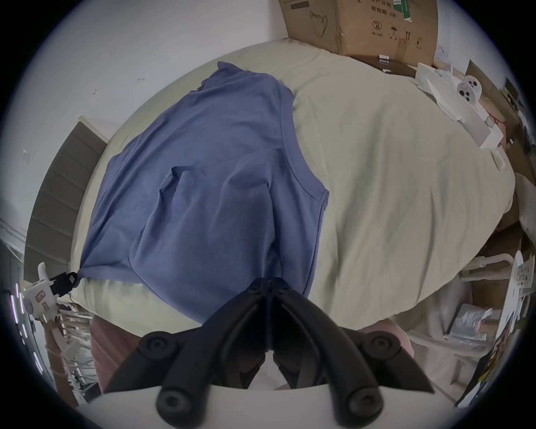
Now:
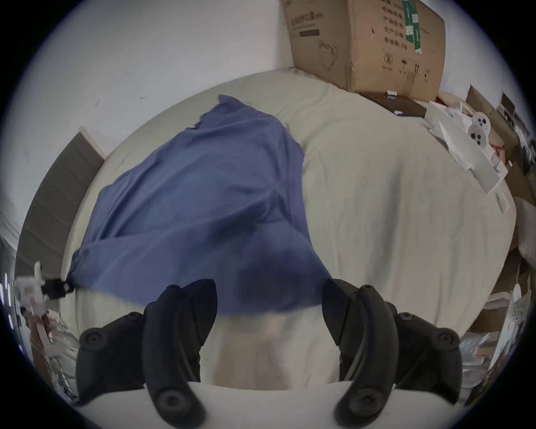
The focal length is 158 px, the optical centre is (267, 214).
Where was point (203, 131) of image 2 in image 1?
[207, 90]
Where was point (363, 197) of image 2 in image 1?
[346, 122]
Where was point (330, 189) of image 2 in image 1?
[316, 117]
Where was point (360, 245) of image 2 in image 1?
[344, 153]
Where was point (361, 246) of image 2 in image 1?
[345, 154]
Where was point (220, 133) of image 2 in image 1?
[221, 90]
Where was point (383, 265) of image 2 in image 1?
[368, 169]
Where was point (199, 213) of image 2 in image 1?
[204, 146]
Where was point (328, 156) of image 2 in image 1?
[315, 97]
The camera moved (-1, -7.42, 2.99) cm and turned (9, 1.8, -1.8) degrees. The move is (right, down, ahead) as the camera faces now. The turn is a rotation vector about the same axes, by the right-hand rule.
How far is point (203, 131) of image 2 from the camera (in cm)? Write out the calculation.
Same point in image 1: (207, 90)
Lens distortion: too large to triangulate
Depth ≈ 28.7 cm
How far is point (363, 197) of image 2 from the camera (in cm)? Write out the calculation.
Same point in image 1: (346, 122)
Lens distortion: too large to triangulate
Depth ≈ 17.0 cm
